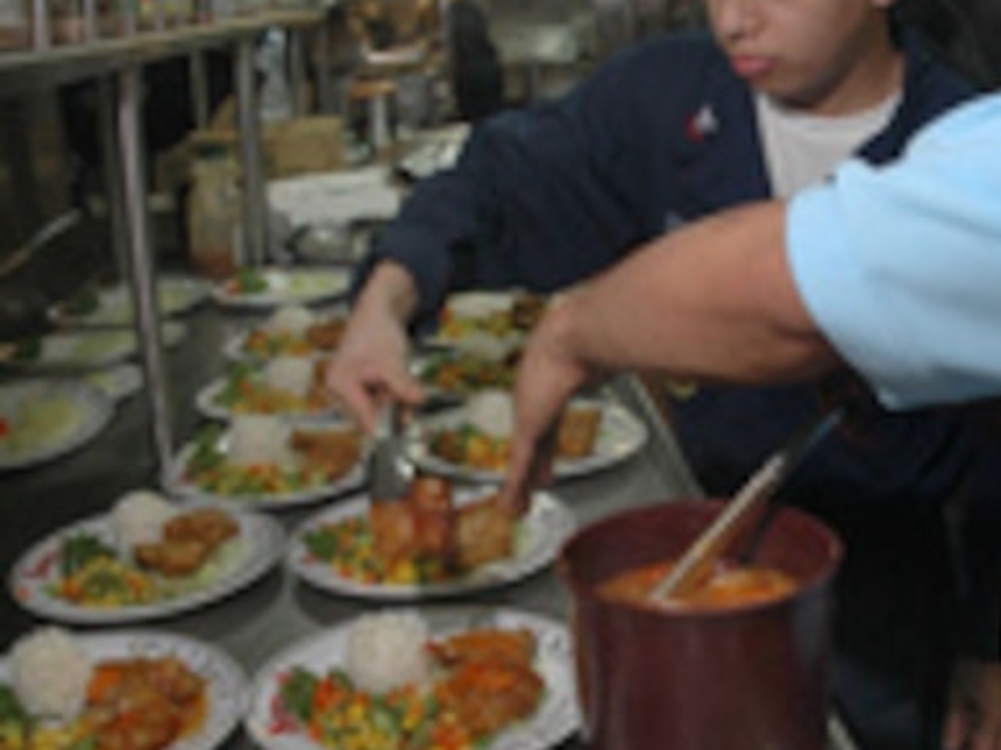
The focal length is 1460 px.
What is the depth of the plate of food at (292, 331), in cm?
356.4
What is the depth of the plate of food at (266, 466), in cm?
275.2
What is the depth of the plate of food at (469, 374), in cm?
338.3
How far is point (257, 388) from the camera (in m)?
3.15
